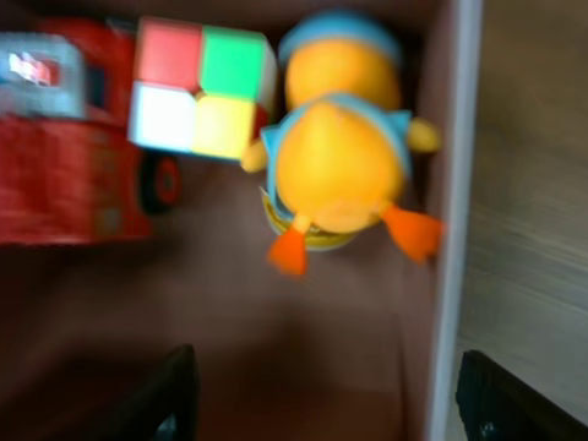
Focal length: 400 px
Not the length, the width: how wide is the cube @ column 205, row 93?
(A) 5 cm
(B) 1 cm
(C) 3 cm
-> A
How far is the red toy @ column 67, row 185 away from the blue-and-orange toy @ column 335, row 154?
(A) 11 cm
(B) 32 cm
(C) 18 cm
-> A
